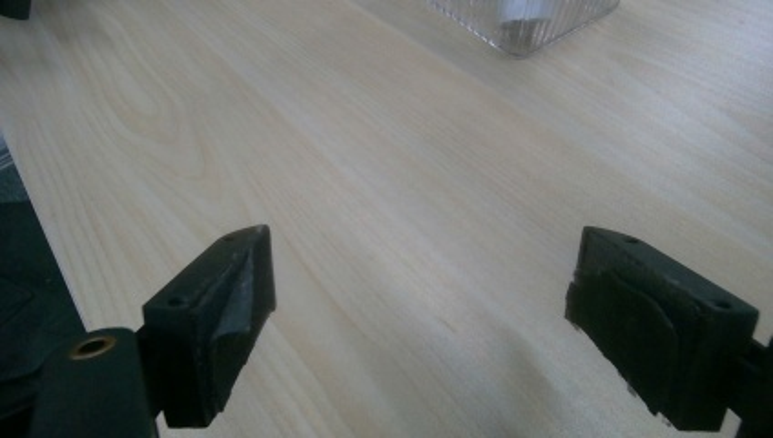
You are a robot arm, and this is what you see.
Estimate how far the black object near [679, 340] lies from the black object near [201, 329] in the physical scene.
3.8 inches.
